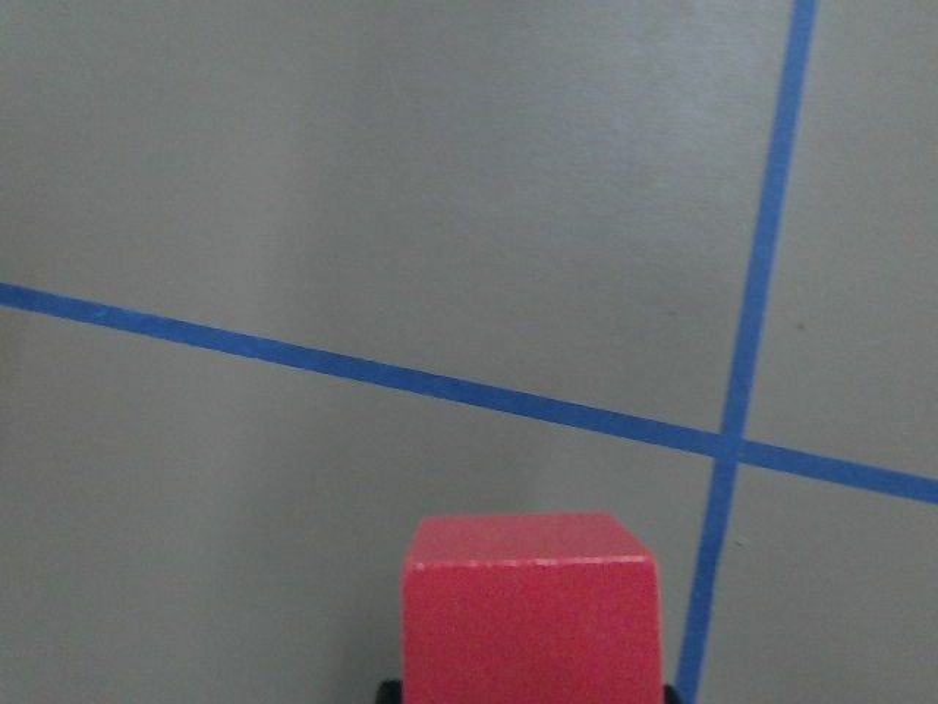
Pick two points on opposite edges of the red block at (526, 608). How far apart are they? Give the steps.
Real span ≈ 5.0 cm
Edges: (403, 608), (658, 608)
Span in the image = 658 - 403 = 255 px
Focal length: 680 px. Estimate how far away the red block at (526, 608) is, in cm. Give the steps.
Distance = focal length × real span / span in the image = 680 × 5.0 / 255 = 13.3 cm
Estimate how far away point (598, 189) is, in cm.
29.7
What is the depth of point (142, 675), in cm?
29.7
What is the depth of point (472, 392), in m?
0.296
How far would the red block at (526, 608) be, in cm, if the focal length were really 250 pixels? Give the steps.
Distance = focal length × real span / span in the image = 250 × 5.0 / 255 = 4.9 cm
